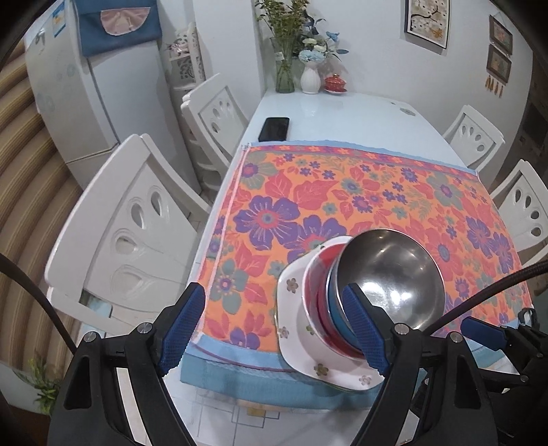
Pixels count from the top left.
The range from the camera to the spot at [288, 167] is 18 in.
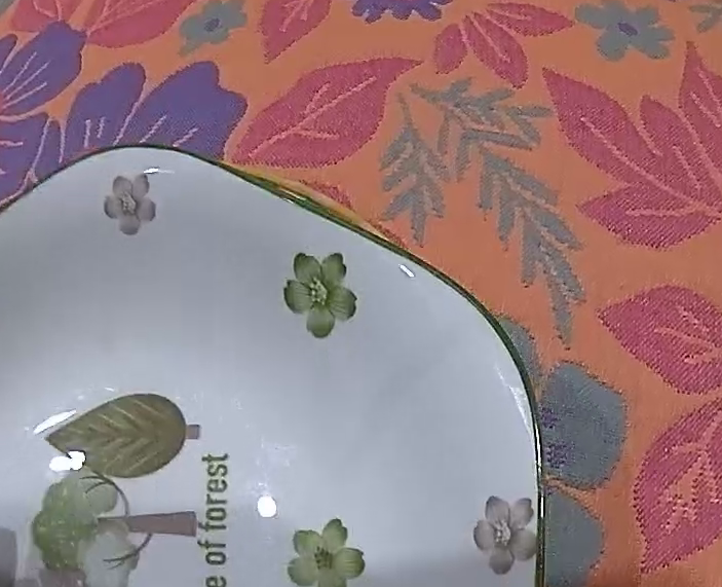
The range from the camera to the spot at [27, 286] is 6 in.
